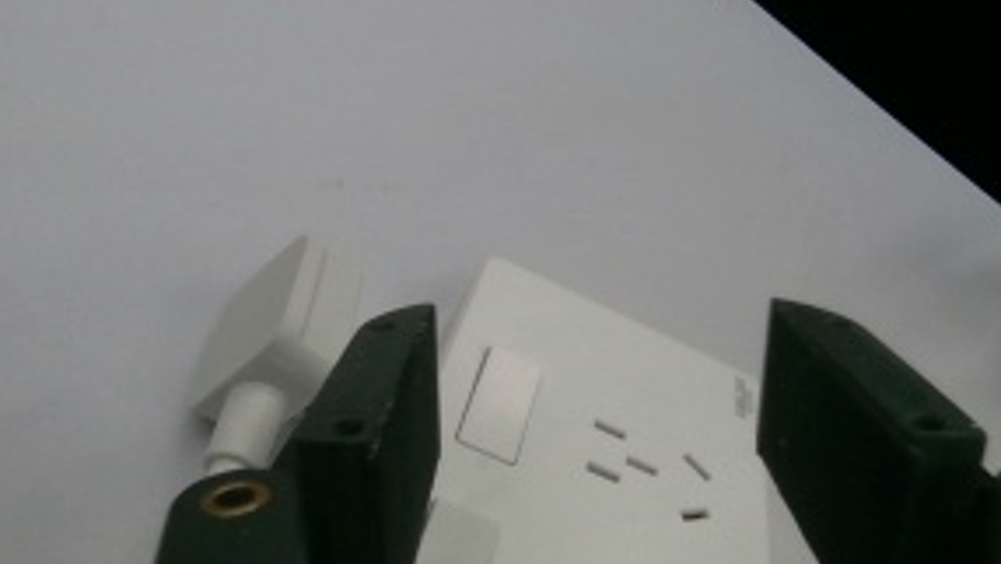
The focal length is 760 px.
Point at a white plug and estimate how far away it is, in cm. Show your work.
Location: (281, 338)
Edge pixels: (207, 449), (331, 254)
Size in the image = sqrt((331 - 207)**2 + (449 - 254)**2) = 231 px
Actual size ~ 4.7 cm
Depth = focal length * actual size / size in the image = 760 * 4.7 / 231 = 15.5 cm
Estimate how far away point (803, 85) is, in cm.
47.3
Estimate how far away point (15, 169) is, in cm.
19.0
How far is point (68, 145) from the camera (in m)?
0.202
